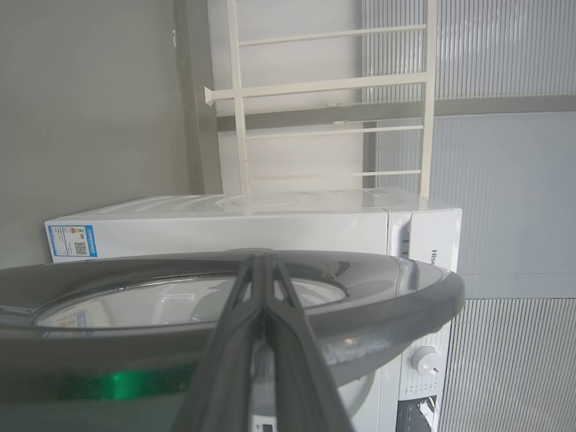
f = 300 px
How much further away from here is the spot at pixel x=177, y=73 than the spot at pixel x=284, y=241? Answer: 62.2 cm
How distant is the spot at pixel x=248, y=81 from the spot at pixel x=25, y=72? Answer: 68.3 cm
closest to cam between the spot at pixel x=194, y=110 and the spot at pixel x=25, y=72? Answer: the spot at pixel x=25, y=72
